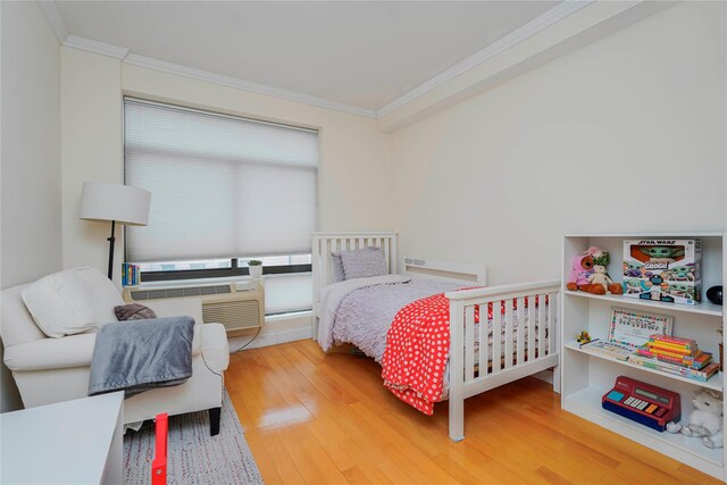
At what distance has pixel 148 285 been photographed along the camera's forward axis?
285cm

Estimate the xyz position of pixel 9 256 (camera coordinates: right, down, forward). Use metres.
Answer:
(-1.71, 0.07, 1.64)

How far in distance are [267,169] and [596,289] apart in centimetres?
287

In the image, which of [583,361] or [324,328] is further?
[324,328]

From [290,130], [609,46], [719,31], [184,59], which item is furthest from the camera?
[290,130]

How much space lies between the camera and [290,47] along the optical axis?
254 centimetres

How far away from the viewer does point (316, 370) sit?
2668 millimetres

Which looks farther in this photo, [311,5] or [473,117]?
[473,117]

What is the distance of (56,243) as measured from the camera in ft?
7.48

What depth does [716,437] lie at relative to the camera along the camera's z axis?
1568mm

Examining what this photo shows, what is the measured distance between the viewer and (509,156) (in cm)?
264

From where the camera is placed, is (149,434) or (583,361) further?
(583,361)

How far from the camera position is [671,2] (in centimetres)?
176

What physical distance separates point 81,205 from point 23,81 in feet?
2.41

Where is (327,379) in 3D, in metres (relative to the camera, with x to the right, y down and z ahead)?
(-0.26, 1.01, 2.50)

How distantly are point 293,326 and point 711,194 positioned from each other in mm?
3196

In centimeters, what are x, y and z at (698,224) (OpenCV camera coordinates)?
(169, -9, 172)

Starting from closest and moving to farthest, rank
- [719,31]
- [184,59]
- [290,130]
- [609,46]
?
[719,31], [609,46], [184,59], [290,130]

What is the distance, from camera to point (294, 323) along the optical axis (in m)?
3.45

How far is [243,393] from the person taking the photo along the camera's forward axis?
2285 mm

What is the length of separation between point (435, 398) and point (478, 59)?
243 cm

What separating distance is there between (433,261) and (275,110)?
211 cm

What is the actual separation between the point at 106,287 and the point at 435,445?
6.85 feet
